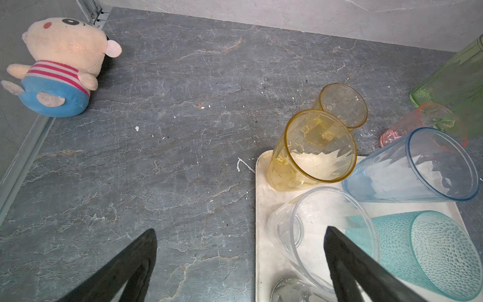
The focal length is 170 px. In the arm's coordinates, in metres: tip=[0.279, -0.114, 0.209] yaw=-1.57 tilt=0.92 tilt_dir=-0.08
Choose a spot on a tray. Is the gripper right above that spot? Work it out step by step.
Tray: at (274, 267)
Where the gripper would land: (227, 235)
Offset right in the image ≈ 0.072 m
Offset up in the image ≈ -0.043 m
Image right, in the arm's axes = (cos(yaw), sin(yaw)) = (cos(-1.57), sin(-1.57)) = (0.001, -1.000)
Image up, in the arm's axes = (-sin(yaw), cos(yaw)) = (1.000, 0.001)
Move = offset right × image right + offset up × image up = 0.072 × (0.001, -1.000) + (-0.043) × (1.000, 0.001) = (-0.043, -0.072) m
Target = tip + move = (0.279, -0.114) + (-0.043, -0.072) = (0.236, -0.186) m
Length of the move = √((-0.043)² + (-0.072)²) = 0.084 m
Lined up (within 0.02 m)? 0.084 ≥ 0.02, so no
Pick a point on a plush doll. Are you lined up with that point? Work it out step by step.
Plush doll: at (68, 46)
Where the gripper would land: (227, 235)
Offset right in the image ≈ -0.277 m
Offset up in the image ≈ 0.266 m
Image right, in the arm's axes = (cos(yaw), sin(yaw)) = (cos(-1.57), sin(-1.57)) = (0.001, -1.000)
Image up, in the arm's axes = (-sin(yaw), cos(yaw)) = (1.000, 0.001)
Move = offset right × image right + offset up × image up = -0.277 × (0.001, -1.000) + 0.266 × (1.000, 0.001) = (0.266, 0.277) m
Target = tip + move = (0.279, -0.114) + (0.266, 0.277) = (0.545, 0.163) m
Length of the move = √(0.266² + 0.277²) = 0.384 m
Lined up (within 0.02 m)? 0.384 ≥ 0.02, so no
